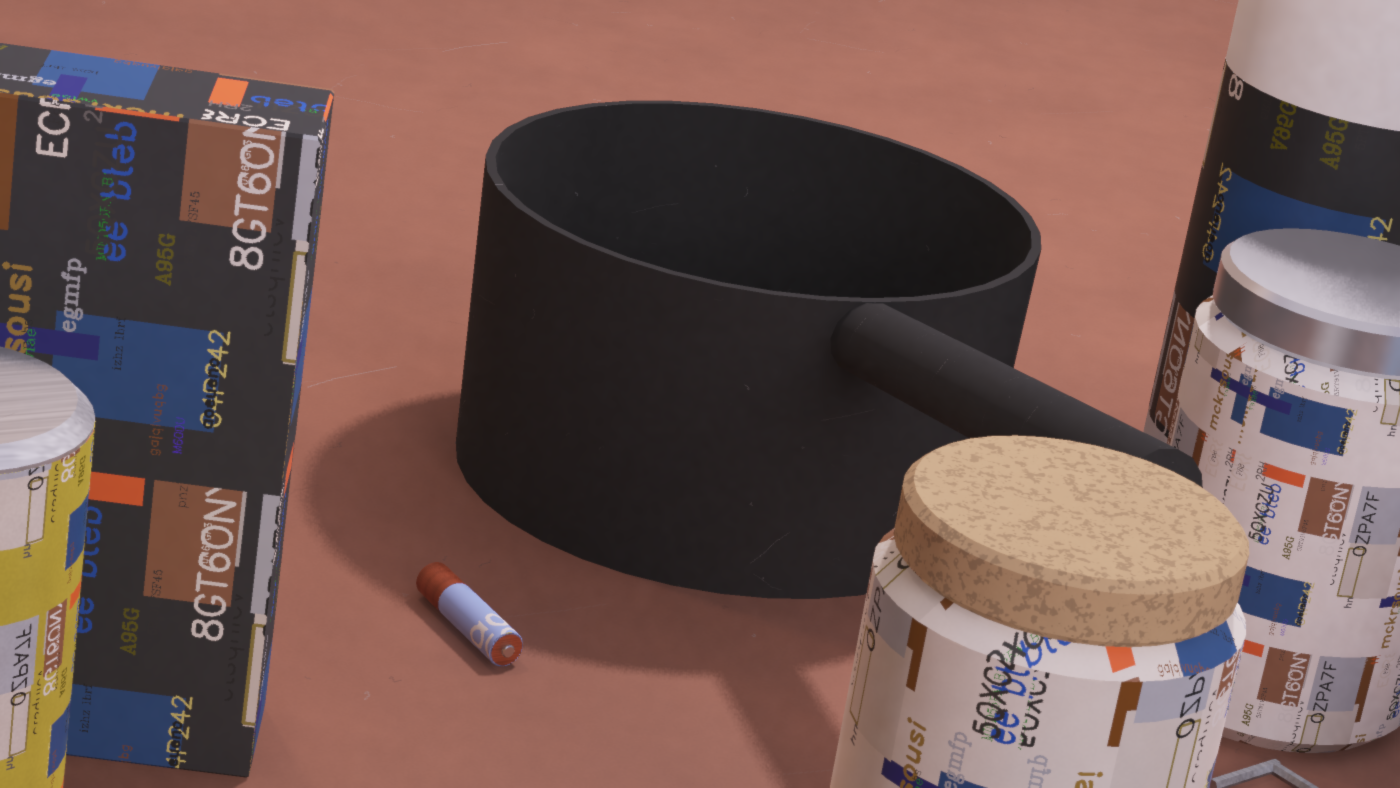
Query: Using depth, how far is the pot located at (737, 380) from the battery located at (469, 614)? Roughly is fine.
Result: ~0.10 meters
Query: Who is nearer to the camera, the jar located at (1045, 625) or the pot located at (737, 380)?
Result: the jar
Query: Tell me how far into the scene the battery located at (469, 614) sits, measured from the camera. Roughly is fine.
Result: ~0.90 meters
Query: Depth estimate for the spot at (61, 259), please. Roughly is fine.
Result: ~0.77 meters
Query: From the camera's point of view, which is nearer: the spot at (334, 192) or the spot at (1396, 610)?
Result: the spot at (1396, 610)
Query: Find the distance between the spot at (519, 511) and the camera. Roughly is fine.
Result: ~0.98 meters
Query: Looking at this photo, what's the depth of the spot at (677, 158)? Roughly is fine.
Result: ~1.07 meters
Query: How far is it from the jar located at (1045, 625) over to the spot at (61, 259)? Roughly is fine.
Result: ~0.25 meters
